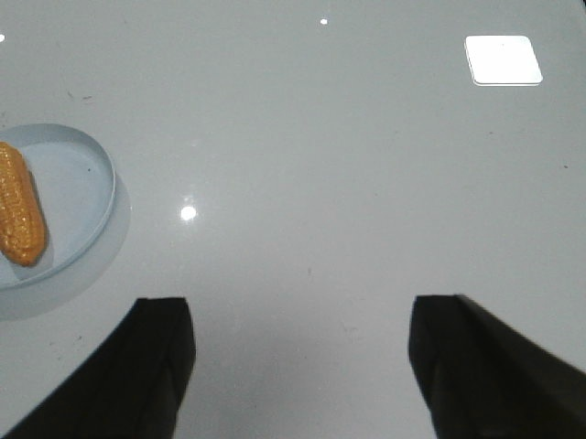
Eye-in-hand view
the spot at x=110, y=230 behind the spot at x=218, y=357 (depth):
0.062 meters
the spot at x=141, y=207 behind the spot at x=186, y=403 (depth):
0.091 meters
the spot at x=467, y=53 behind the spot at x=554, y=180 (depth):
0.094 meters
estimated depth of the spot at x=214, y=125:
0.490 meters
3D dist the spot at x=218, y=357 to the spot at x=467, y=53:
0.442 meters
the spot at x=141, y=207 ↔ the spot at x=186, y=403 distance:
0.188 meters
